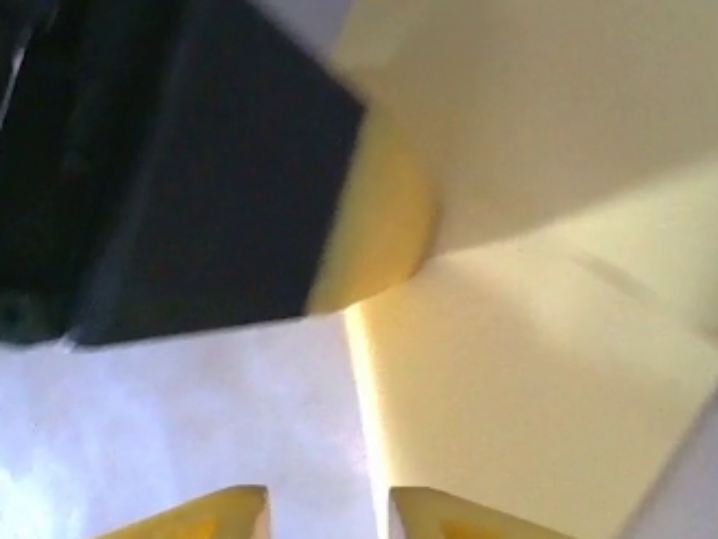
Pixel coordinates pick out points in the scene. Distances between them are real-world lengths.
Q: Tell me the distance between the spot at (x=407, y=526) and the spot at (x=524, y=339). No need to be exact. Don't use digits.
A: Three inches
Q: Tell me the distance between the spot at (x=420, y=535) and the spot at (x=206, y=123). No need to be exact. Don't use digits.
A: Three inches
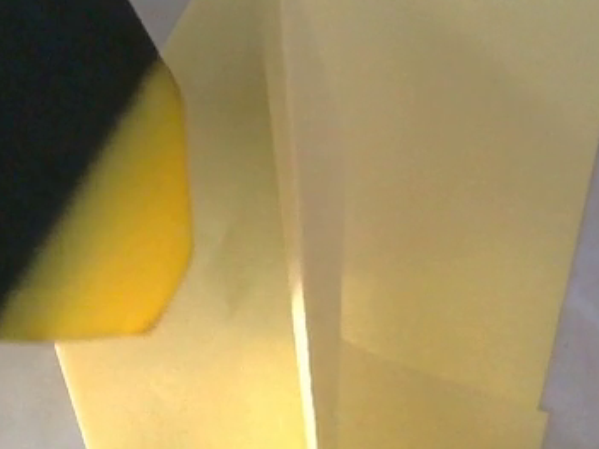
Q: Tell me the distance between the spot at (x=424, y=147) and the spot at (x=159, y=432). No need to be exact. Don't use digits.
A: Three inches
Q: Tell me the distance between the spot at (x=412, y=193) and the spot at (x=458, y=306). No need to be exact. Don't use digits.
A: One inch
